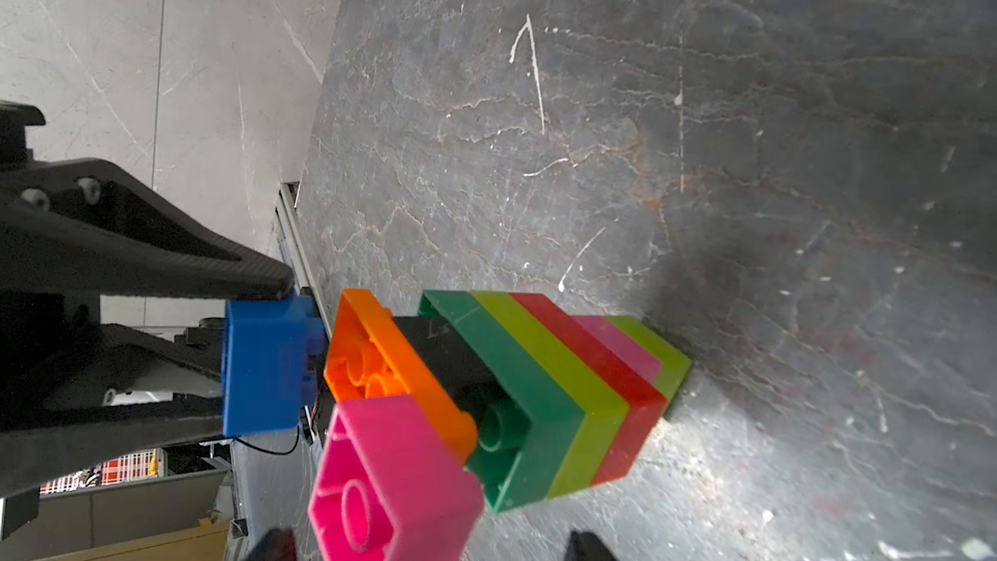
(1) To bring the camera into contact with one of the blue square brick @ (265, 369) or the pink square brick @ (391, 517), which needs more travel?
a. the blue square brick b. the pink square brick
Solution: a. the blue square brick
(2) Dragging both straight at the camera, does the pink square brick @ (391, 517) reach it before the blue square brick @ (265, 369)?
a. yes b. no
Solution: a. yes
